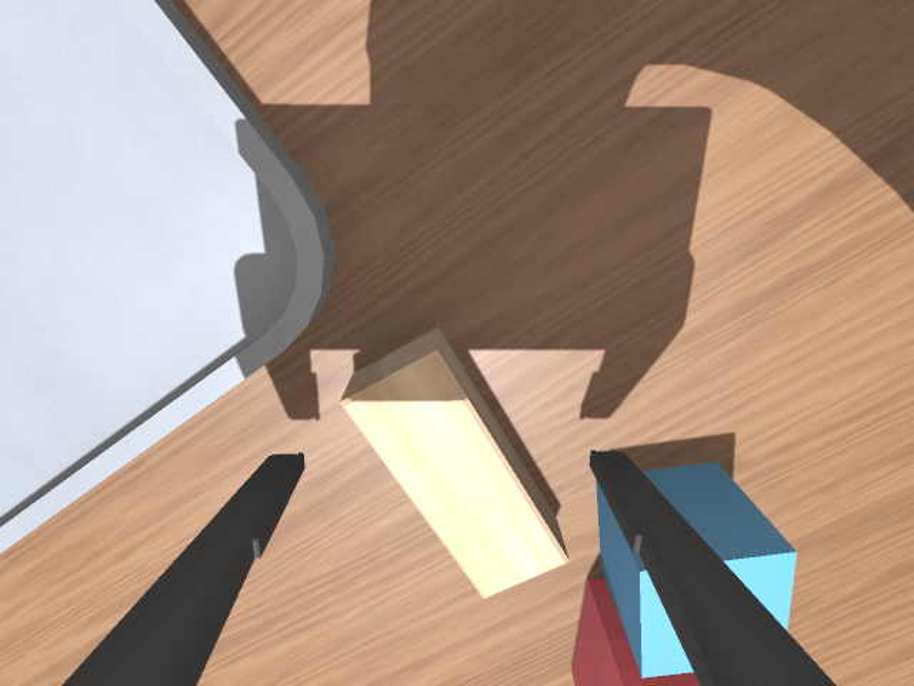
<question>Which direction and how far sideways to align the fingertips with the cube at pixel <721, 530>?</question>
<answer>0.062 m to the right.</answer>
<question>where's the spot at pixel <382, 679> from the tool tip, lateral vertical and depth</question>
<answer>0.023 m to the left, 0.095 m down, 0.018 m forward.</answer>
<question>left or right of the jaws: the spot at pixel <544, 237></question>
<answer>Right.</answer>
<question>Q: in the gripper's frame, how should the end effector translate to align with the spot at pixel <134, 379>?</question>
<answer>0.077 m to the left, 0.016 m up.</answer>
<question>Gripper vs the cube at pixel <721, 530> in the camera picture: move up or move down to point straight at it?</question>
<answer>Down.</answer>
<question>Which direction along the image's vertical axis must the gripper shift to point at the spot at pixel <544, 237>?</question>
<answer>Up.</answer>
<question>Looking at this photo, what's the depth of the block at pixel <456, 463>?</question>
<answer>Approximately 0.112 m.</answer>
